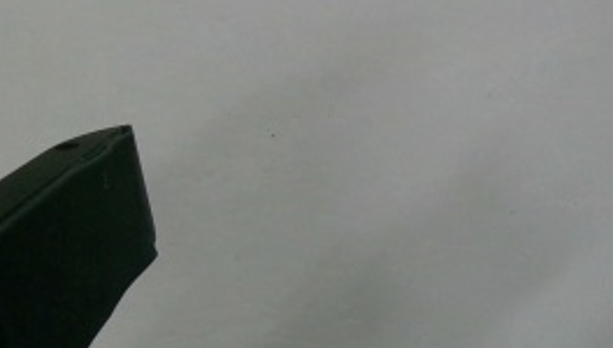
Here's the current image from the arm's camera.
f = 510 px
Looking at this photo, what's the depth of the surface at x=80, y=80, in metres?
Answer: 0.203
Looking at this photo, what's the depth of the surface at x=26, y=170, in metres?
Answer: 0.080
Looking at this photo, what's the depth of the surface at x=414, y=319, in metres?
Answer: 0.147
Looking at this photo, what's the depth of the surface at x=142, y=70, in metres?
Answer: 0.202
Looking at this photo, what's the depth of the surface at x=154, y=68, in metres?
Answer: 0.201
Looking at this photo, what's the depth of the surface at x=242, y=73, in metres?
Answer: 0.196
